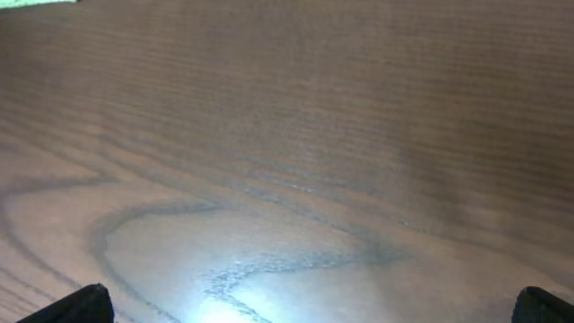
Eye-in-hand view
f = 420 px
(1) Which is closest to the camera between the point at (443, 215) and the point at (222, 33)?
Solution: the point at (443, 215)
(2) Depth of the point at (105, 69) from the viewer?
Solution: 301 mm
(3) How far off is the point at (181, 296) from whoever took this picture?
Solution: 253 mm
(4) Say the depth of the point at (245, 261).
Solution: 245 mm
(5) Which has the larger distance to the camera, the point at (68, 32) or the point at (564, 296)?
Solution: the point at (68, 32)
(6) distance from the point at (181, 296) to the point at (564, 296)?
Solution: 208 mm
